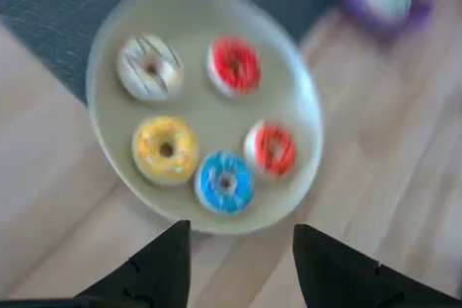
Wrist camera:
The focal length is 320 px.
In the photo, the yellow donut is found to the left of the gripper.
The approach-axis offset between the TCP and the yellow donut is 130 mm.
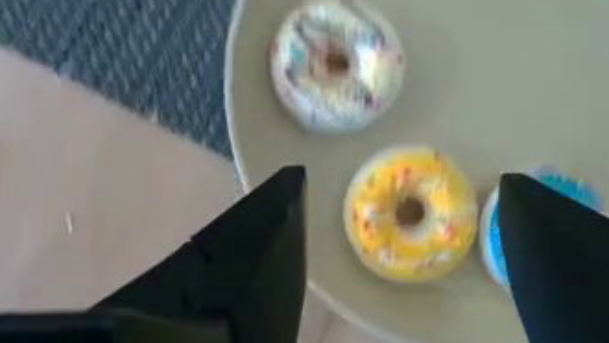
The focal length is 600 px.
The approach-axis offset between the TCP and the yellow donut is 97 mm.
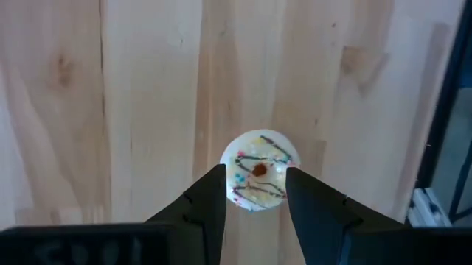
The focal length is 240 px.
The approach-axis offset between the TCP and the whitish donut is 17 mm.
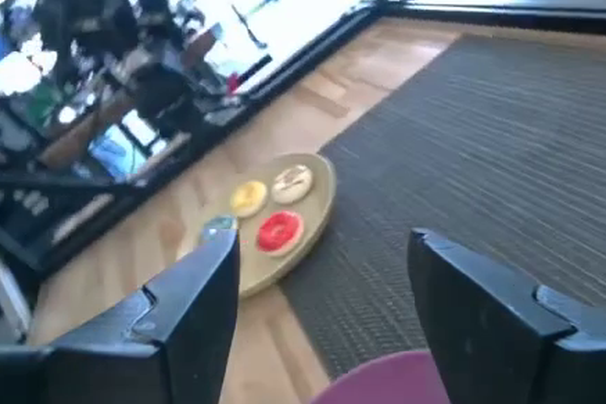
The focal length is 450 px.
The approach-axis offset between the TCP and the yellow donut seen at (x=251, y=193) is 390 mm.
